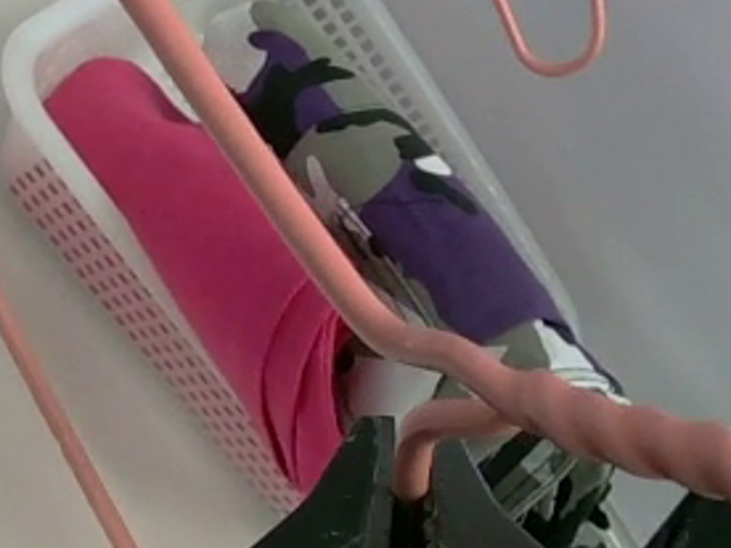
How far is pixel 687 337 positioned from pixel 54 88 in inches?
17.15

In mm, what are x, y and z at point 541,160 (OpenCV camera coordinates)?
(116, -74, 677)

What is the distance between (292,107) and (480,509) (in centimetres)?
38.0

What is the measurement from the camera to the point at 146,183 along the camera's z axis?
0.456m

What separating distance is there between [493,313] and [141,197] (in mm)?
168

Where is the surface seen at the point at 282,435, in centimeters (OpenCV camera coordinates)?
(-3.3, 6.4, 40.7)

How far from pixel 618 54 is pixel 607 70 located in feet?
0.041

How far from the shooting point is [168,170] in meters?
0.455

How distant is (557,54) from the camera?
63.2 centimetres

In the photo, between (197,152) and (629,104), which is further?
(629,104)

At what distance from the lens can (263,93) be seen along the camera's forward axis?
0.484m

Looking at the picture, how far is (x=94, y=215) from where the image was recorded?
454mm

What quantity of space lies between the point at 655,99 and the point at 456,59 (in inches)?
5.10

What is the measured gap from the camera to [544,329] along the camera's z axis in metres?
0.383

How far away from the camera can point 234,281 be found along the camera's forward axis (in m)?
0.415

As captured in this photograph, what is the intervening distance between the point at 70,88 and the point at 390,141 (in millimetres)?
172

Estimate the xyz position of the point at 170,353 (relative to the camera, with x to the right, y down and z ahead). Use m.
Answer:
(-0.097, 0.040, 0.520)

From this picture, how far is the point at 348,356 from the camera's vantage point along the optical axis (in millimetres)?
404

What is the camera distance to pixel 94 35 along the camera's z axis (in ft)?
1.674
